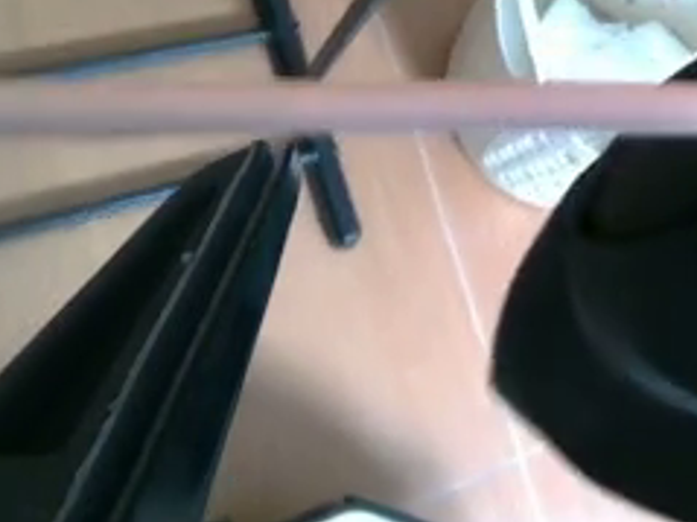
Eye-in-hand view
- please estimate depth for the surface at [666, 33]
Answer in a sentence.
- It's 1.33 m away.
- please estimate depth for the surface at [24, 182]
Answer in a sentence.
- It's 1.12 m away.
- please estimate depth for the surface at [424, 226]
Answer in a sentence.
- It's 1.24 m away.
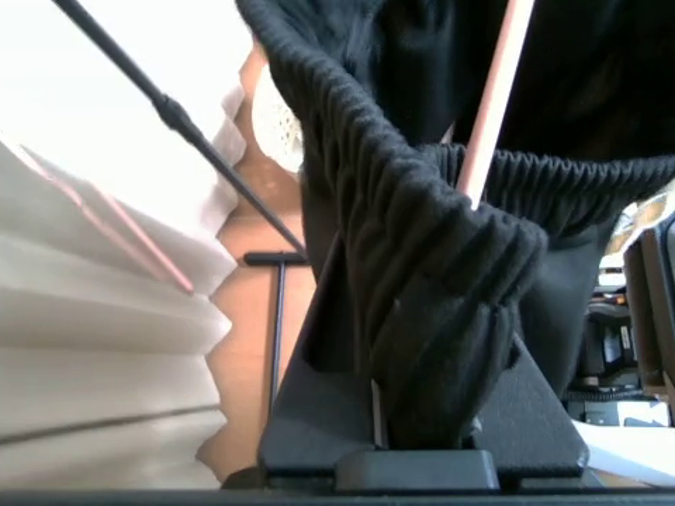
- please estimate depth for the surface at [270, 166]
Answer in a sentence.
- It's 1.47 m away.
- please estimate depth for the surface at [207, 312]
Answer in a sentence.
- It's 1.22 m away.
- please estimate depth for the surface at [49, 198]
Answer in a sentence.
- It's 0.69 m away.
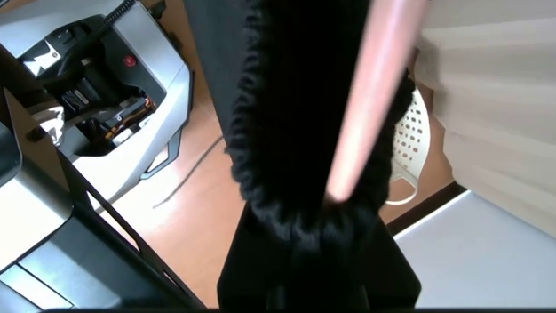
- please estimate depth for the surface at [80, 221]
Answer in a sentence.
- It's 0.24 m away.
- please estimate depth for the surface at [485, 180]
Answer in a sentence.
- It's 1.14 m away.
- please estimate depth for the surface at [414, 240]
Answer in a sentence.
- It's 1.25 m away.
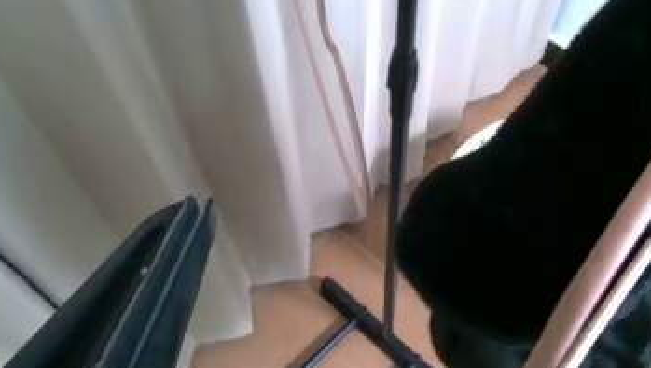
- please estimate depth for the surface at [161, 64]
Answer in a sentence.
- It's 0.74 m away.
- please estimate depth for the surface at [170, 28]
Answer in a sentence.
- It's 0.71 m away.
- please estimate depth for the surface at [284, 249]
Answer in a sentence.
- It's 1.24 m away.
